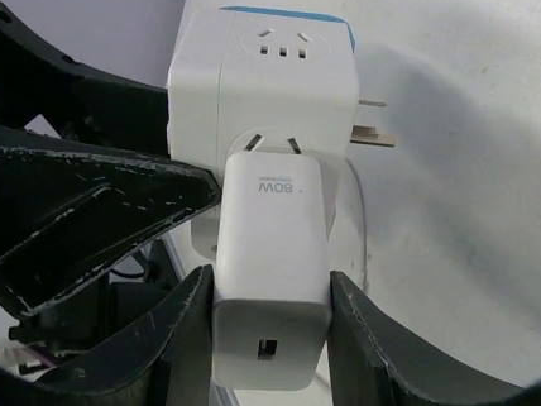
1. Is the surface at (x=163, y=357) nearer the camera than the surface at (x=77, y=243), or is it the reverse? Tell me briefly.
The surface at (x=163, y=357), by the look of it.
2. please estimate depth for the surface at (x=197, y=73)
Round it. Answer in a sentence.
I'd say 15 cm.
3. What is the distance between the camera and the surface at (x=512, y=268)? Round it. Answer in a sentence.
Its depth is about 20 cm.
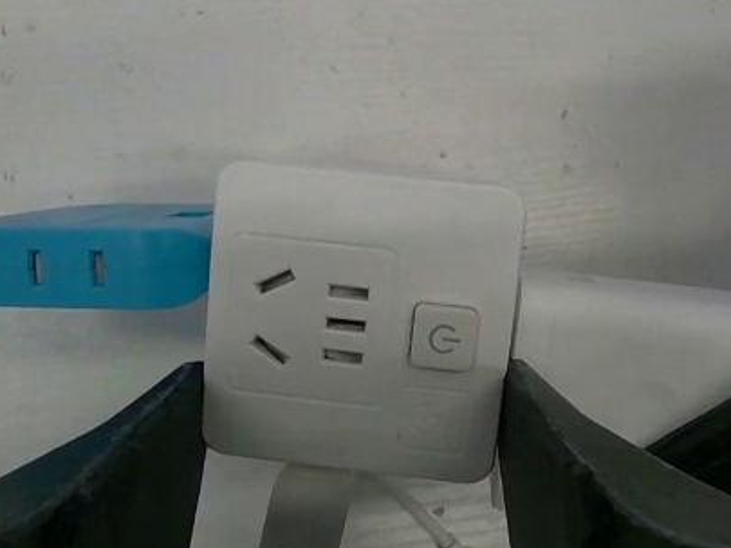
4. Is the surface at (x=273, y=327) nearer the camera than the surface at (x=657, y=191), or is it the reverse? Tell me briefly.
The surface at (x=273, y=327), by the look of it.
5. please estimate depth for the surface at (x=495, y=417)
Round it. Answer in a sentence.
I'd say 13 cm.
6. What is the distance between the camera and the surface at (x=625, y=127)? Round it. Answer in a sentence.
Its depth is about 23 cm.
